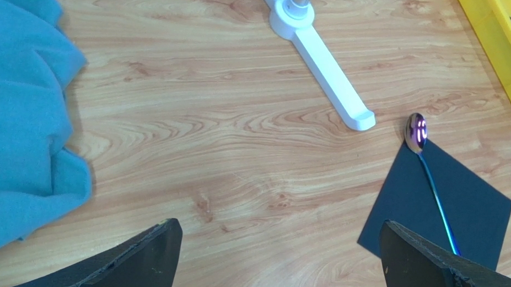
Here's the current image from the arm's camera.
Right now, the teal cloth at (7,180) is 277 millimetres from the gripper tips.
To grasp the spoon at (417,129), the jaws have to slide right.
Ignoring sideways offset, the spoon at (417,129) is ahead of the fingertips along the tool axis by 295 millimetres.
